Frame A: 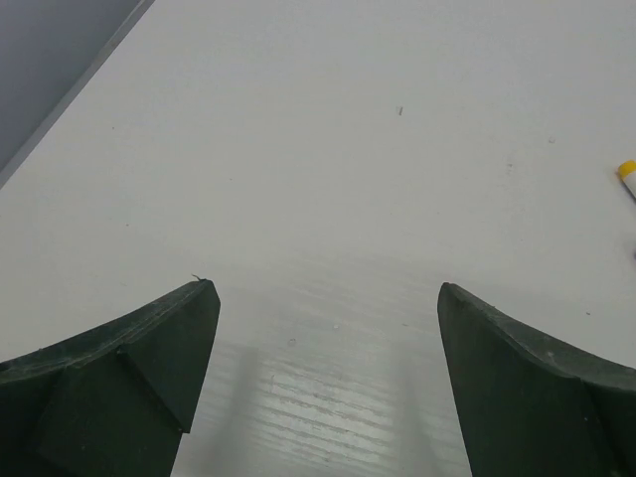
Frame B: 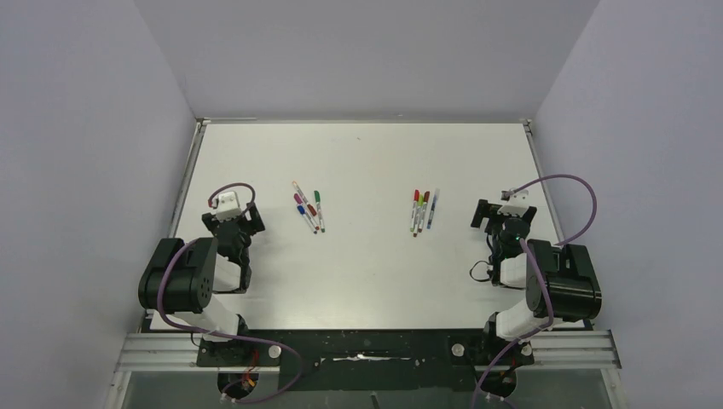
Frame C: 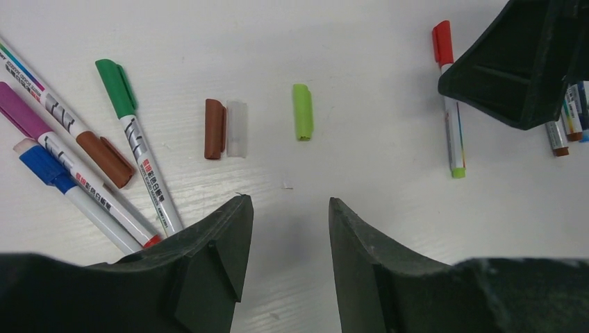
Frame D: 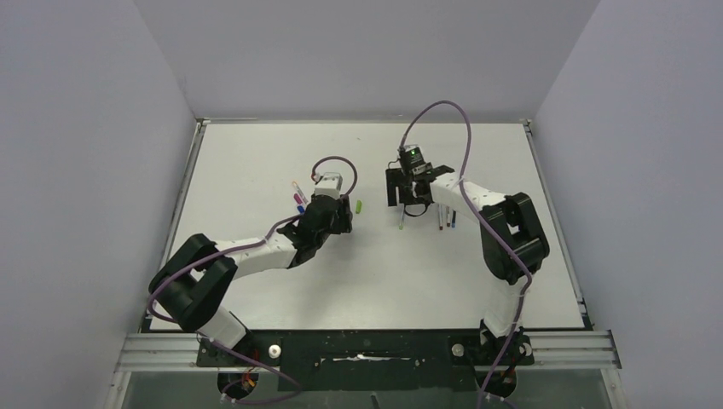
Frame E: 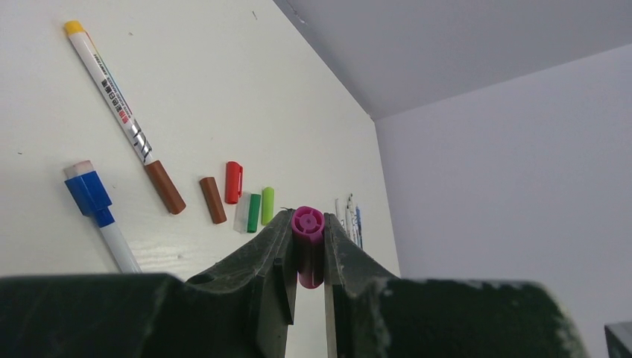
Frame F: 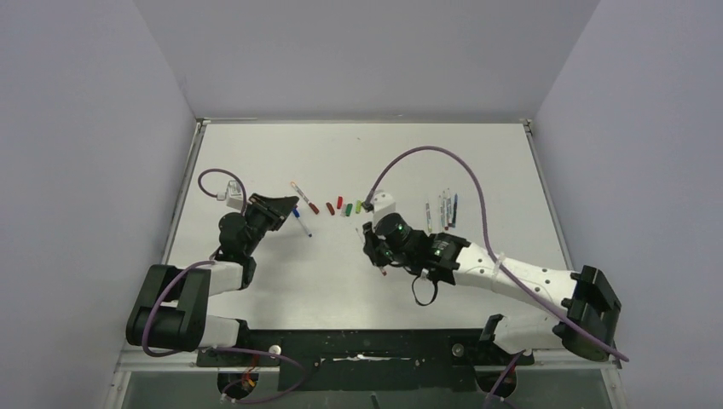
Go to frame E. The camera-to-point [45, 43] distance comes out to 19.1 centimeters.
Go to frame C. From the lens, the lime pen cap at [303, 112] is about 22.3 centimeters away.
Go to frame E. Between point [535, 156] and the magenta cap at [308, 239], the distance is 85.7 centimeters.
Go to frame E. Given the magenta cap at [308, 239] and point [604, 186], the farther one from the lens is point [604, 186].
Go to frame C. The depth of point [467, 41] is 27.9 centimeters.
